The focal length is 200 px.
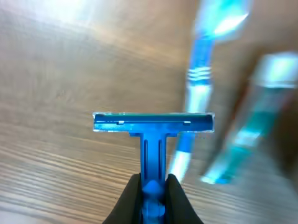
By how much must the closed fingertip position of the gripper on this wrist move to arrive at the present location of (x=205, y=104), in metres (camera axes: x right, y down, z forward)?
(0.051, -0.041, 0.095)

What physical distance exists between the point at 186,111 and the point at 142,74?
0.182 ft

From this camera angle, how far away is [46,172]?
22.9 cm

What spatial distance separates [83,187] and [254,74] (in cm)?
22.0

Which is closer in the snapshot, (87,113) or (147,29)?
(147,29)

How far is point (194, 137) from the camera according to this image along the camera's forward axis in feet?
0.678

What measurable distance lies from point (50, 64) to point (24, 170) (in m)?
0.131

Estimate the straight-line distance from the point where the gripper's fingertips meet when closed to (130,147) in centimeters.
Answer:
11.9

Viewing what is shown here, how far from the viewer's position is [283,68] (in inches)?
6.06

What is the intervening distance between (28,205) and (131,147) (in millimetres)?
158

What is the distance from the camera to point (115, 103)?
0.191m

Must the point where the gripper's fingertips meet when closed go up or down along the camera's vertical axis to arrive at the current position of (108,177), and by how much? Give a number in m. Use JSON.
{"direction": "down", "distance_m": 0.041}

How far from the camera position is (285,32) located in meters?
0.161

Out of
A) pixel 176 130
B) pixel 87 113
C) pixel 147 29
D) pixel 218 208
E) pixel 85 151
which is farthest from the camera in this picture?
pixel 218 208

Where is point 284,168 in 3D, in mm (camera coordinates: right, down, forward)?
(156, 65, 224)

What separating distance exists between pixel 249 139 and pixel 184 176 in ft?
0.281

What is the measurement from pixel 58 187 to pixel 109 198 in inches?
2.39

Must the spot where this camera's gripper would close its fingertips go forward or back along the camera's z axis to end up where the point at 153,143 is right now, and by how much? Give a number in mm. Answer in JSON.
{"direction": "back", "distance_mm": 18}

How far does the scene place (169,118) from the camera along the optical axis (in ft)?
0.247

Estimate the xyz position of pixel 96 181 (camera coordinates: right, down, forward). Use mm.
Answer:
(-61, 81, 235)

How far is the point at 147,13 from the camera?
0.515 ft

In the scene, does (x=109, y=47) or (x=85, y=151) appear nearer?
(x=109, y=47)

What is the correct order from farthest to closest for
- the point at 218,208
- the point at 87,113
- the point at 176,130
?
1. the point at 218,208
2. the point at 87,113
3. the point at 176,130

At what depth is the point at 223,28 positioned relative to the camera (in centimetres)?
16.0

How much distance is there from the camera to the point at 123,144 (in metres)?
0.211

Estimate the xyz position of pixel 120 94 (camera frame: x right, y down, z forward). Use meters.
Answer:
(-0.026, -0.016, 0.187)
